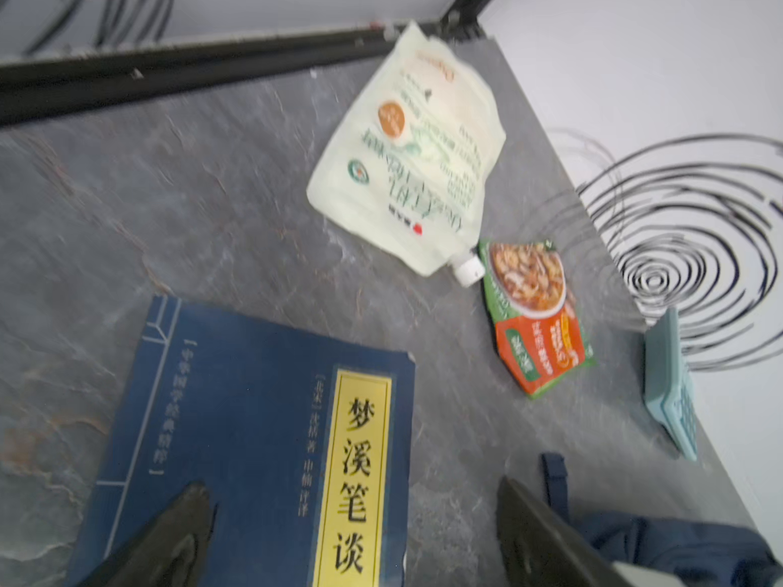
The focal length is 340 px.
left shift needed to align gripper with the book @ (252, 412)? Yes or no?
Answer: Yes.
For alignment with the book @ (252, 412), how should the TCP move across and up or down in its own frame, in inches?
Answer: Left 1.8 inches, down 0.9 inches.
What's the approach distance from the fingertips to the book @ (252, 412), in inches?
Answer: ~2.1 inches.
